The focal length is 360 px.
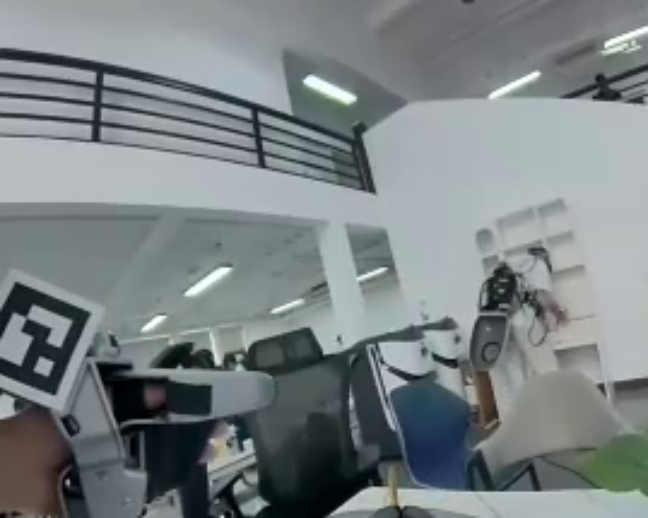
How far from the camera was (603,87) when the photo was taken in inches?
148.08

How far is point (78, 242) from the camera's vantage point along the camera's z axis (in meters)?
3.251

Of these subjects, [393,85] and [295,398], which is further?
[393,85]

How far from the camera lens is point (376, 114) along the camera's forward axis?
624.3 centimetres

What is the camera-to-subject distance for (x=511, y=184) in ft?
10.195

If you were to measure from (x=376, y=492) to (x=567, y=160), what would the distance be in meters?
3.263

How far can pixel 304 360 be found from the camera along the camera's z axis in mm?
1517

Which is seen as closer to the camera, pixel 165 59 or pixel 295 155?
pixel 165 59

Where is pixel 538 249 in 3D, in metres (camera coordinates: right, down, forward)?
(1.817, -0.143, 2.801)

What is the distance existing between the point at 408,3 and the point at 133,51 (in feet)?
13.155

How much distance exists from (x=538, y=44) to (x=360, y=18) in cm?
322.5

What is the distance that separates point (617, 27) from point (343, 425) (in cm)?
775.8

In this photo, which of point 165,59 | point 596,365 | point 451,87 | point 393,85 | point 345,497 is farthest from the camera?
point 451,87

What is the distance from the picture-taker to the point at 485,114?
133.63 inches

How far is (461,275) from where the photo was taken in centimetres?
336.7

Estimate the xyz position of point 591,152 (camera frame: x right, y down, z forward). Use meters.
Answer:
(2.235, -1.033, 2.640)

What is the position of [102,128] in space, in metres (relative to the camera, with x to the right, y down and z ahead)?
(-1.706, -1.028, 2.720)

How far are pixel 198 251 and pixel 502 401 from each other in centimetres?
354.3

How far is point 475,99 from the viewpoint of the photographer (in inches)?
137.65

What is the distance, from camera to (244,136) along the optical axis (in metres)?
3.577

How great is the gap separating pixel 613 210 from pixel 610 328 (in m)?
1.006

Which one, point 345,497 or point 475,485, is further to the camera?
point 345,497

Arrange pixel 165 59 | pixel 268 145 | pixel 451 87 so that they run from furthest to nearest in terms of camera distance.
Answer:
pixel 451 87 > pixel 268 145 > pixel 165 59
